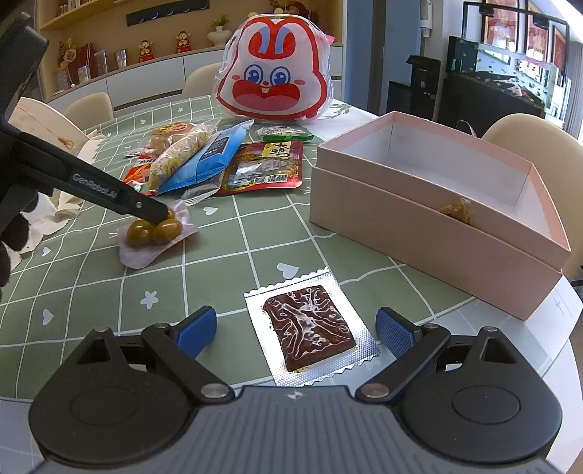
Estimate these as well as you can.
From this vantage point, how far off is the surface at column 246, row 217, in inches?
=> It's 9.3 in away.
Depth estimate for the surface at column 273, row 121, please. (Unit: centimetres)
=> Somewhere near 46.1 cm.
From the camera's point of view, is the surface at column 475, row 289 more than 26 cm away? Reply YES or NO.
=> NO
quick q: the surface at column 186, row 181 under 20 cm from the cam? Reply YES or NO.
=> NO
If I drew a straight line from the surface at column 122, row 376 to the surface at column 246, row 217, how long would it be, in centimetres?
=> approx 19.2 cm
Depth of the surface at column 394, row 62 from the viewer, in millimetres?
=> The camera is 2299 mm from the surface at column 394, row 62.
